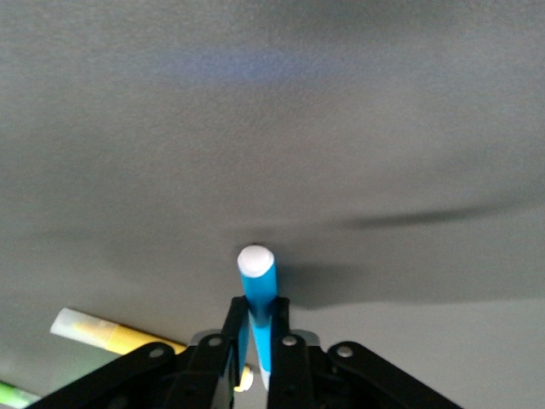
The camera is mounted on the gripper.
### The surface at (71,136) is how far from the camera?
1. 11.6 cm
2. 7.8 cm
1. 11.6 cm

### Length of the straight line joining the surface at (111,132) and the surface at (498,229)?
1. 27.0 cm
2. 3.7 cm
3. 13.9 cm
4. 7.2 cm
3. 13.9 cm

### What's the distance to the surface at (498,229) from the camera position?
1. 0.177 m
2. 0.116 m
2. 0.116 m

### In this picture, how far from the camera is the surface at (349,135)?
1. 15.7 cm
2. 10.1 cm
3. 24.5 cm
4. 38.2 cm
2. 10.1 cm

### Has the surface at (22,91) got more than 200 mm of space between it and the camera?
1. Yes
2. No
2. No

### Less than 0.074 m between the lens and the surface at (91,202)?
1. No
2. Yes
1. No

